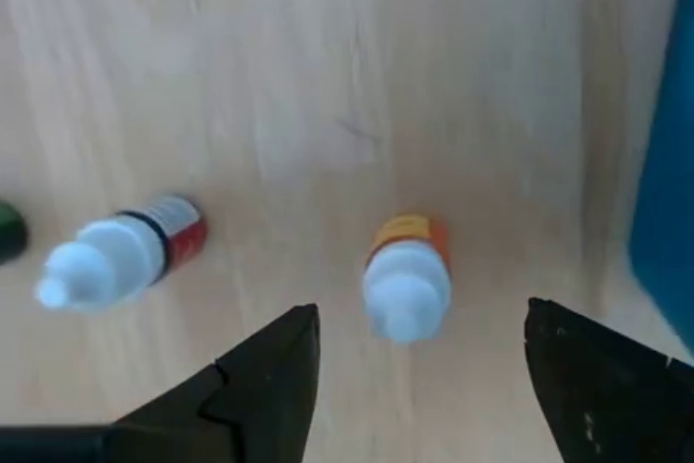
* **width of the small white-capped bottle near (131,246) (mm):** 17
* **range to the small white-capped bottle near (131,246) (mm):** 101
